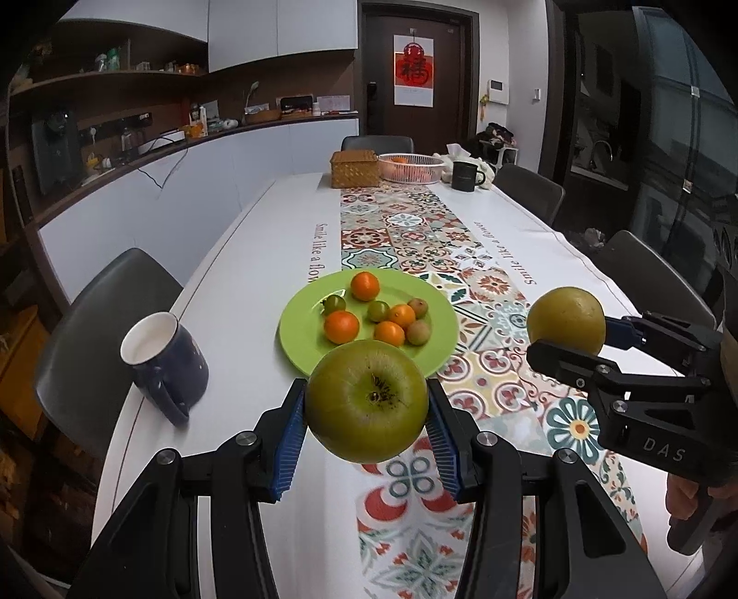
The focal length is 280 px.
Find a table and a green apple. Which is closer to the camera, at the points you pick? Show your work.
Table: at (258, 240), depth ≈ 57.8 cm
Green apple: at (368, 400), depth ≈ 9.8 cm
Compare the depths: 9.8 < 57.8
Closer to the camera: green apple
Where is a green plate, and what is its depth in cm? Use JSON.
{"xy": [302, 327], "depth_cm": 34.3}
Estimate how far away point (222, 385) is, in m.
0.29
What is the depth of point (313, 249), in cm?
53.0
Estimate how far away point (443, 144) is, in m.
2.08
